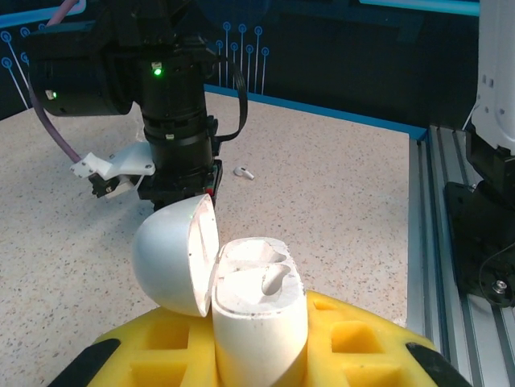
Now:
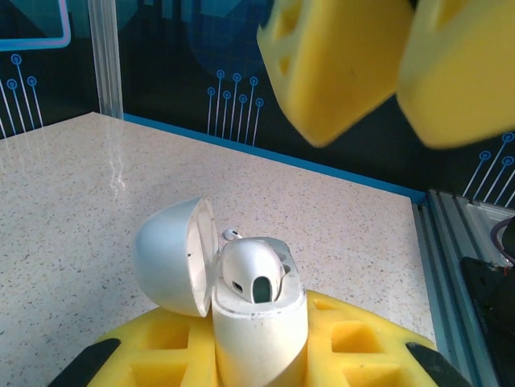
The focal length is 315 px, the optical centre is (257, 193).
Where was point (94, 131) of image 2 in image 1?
hidden
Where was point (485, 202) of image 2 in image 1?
hidden
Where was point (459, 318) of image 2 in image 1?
[435, 230]
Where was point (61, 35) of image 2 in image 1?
[77, 2]
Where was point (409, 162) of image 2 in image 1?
[410, 100]
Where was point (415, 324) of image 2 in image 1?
[393, 234]
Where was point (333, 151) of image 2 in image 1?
[337, 94]
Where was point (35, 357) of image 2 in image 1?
[98, 258]
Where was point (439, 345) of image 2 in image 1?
[413, 250]
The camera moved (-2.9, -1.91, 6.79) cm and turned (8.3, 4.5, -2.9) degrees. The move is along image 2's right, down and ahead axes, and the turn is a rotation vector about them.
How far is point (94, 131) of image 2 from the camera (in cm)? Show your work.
In image 1: hidden, so can't triangulate
Depth ≈ 63.0 cm
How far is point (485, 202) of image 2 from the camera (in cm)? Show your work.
In image 1: hidden, so can't triangulate
Depth ≈ 57.5 cm
